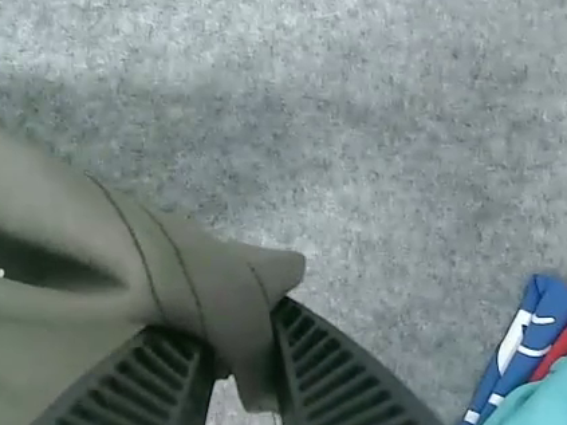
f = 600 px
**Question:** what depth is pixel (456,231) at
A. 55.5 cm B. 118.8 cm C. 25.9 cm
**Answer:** C. 25.9 cm

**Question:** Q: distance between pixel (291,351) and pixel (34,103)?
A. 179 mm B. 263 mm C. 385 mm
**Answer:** A. 179 mm

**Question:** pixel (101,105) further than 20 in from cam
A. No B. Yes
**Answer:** A. No

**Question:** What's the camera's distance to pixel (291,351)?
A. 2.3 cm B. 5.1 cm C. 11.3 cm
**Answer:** C. 11.3 cm

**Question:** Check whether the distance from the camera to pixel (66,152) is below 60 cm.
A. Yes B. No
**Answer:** A. Yes

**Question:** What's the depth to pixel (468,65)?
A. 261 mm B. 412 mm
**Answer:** A. 261 mm

